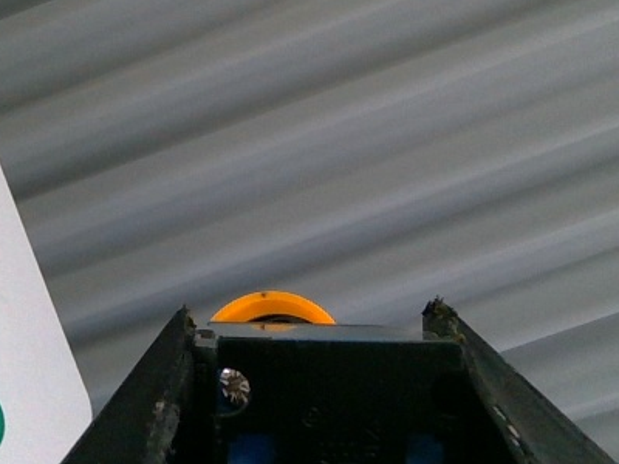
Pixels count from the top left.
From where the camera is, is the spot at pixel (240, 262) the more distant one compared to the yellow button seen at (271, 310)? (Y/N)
Y
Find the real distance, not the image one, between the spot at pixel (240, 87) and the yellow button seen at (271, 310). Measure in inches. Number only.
30.4
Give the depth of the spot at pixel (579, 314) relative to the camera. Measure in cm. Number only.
98.3
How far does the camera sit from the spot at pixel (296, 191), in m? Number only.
0.903
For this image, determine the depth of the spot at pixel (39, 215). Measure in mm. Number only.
856
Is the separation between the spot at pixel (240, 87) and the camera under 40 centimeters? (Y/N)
N
